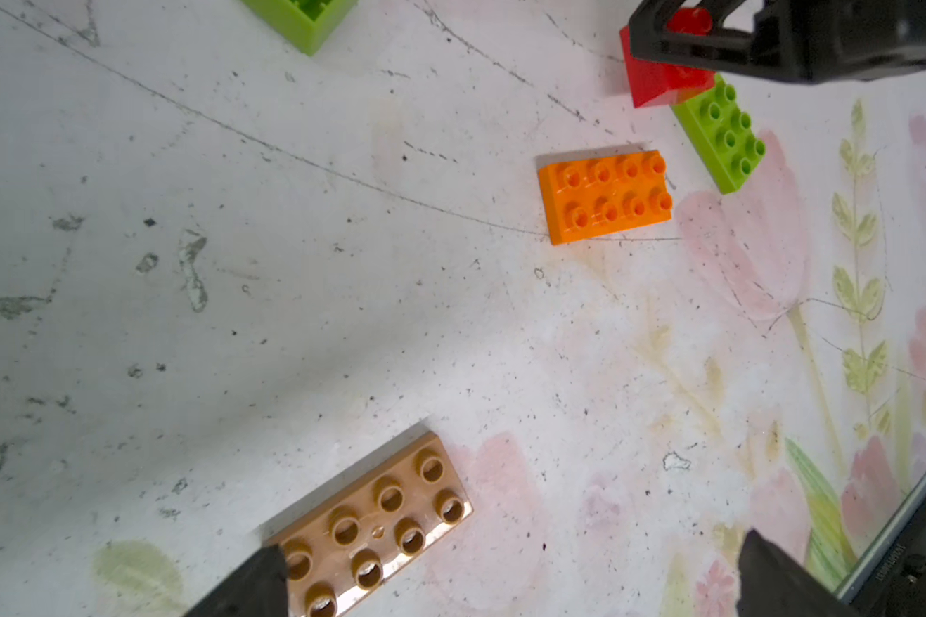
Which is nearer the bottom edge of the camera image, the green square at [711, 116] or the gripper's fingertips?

The gripper's fingertips

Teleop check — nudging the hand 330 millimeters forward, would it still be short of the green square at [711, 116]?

No

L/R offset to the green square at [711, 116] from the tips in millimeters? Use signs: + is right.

+97

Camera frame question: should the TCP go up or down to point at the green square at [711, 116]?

up

